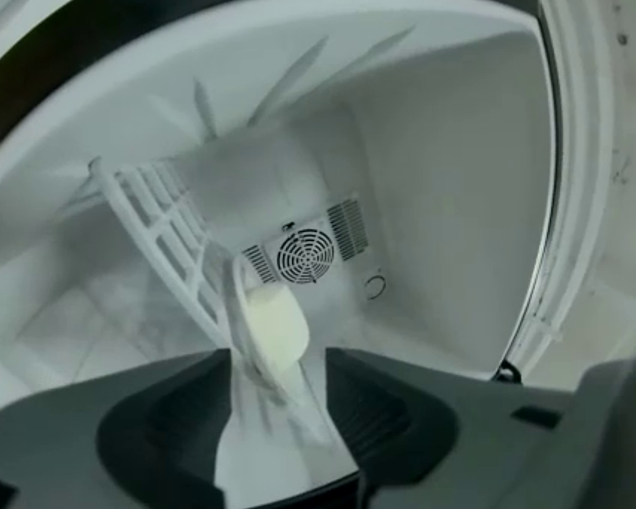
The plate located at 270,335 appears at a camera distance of 15 centimetres.
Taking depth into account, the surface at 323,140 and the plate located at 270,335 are 22 centimetres apart.
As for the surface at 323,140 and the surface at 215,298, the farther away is the surface at 323,140.
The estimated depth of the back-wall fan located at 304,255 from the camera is 30 centimetres.
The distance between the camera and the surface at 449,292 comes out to 28 centimetres.
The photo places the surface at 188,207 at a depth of 16 centimetres.
